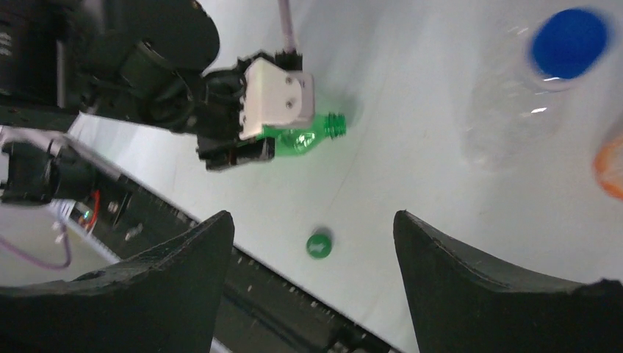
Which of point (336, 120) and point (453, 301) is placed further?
point (336, 120)

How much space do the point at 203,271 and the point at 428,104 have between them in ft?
1.067

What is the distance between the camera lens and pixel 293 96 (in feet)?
0.785

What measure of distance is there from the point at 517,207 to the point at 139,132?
54.1 centimetres

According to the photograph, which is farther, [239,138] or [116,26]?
[239,138]

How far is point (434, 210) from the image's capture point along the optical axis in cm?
34.8

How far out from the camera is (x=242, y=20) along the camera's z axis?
0.465m

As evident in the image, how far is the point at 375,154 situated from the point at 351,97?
0.258 feet

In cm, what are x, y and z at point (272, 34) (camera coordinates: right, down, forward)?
(-5.9, -20.1, 44.5)

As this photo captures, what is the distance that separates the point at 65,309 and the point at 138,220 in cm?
50.6

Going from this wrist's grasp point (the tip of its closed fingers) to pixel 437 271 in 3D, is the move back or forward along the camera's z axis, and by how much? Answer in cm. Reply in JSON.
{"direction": "back", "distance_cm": 5.6}

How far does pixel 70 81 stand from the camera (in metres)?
0.197

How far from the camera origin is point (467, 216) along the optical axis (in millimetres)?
336

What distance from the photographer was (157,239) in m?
0.478

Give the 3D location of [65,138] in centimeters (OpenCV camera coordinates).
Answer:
(-46.1, -7.1, 58.0)

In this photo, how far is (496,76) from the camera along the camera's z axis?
339mm

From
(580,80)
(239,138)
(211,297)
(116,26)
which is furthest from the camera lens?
(580,80)

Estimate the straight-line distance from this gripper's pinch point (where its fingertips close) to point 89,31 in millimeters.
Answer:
150

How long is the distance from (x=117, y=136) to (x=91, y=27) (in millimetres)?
433

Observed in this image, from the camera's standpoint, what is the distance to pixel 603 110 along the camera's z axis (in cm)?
30.3

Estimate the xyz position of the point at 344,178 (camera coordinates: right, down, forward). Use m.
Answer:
(0.037, 0.002, 0.387)

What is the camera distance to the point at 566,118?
31.3 cm

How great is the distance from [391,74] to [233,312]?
0.364 meters

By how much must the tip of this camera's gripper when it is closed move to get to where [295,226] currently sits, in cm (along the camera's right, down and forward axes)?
(-2.3, 4.6, 25.5)

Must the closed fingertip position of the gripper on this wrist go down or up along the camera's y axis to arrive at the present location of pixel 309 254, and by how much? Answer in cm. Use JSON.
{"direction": "down", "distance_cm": 7.6}

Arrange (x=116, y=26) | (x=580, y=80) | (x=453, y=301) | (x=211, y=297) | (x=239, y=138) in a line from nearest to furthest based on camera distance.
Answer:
(x=453, y=301) < (x=211, y=297) < (x=116, y=26) < (x=239, y=138) < (x=580, y=80)

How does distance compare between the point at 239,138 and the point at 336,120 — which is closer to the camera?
the point at 239,138
